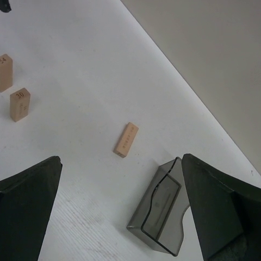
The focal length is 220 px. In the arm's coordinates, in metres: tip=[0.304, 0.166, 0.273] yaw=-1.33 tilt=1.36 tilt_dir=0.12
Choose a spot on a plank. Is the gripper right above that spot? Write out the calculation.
Plank: pixel (126, 139)
Where the gripper would land: (54, 205)
Offset right in the picture ≈ 0.123 m
Offset up in the picture ≈ 0.135 m
Picture right, in the arm's axes = (cos(yaw), sin(yaw)) = (cos(-1.33), sin(-1.33)) = (0.238, -0.971)
Picture up, in the arm's axes = (-sin(yaw), cos(yaw)) = (0.971, 0.238)
Move = offset right * picture right + offset up * picture up = 0.123 * (0.238, -0.971) + 0.135 * (0.971, 0.238) = (0.160, -0.087) m
Goal = tip + move = (0.304, 0.166) + (0.160, -0.087) = (0.464, 0.079) m
Distance to move = sqrt(0.160^2 + (-0.087)^2) = 0.182 m
Lined up (within 0.02 m)? 0.182 >= 0.02, so no
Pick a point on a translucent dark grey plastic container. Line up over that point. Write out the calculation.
Translucent dark grey plastic container: pixel (160, 207)
Where the gripper would land: (54, 205)
Offset right in the picture ≈ 0.208 m
Offset up in the picture ≈ 0.005 m
Picture right, in the arm's axes = (cos(yaw), sin(yaw)) = (cos(-1.33), sin(-1.33)) = (0.238, -0.971)
Picture up, in the arm's axes = (-sin(yaw), cos(yaw)) = (0.971, 0.238)
Move = offset right * picture right + offset up * picture up = 0.208 * (0.238, -0.971) + 0.005 * (0.971, 0.238) = (0.054, -0.201) m
Goal = tip + move = (0.304, 0.166) + (0.054, -0.201) = (0.358, -0.035) m
Distance to move = sqrt(0.054^2 + (-0.201)^2) = 0.208 m
Lined up to begin with (within 0.02 m)? 0.208 >= 0.02, so no
